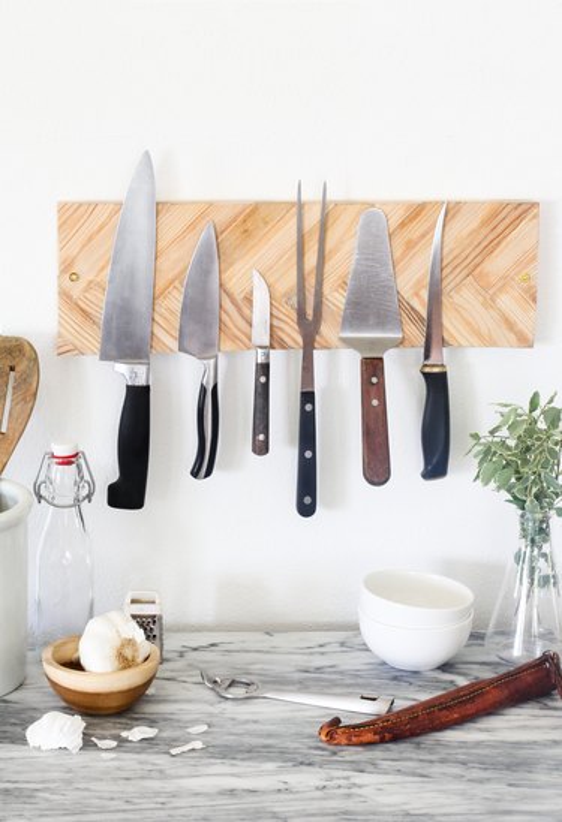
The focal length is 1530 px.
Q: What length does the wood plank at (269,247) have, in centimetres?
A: approximately 45 cm
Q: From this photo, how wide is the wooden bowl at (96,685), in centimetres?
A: approximately 9 cm
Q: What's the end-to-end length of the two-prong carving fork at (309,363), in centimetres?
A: approximately 31 cm
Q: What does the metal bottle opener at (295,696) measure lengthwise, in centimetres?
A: approximately 17 cm
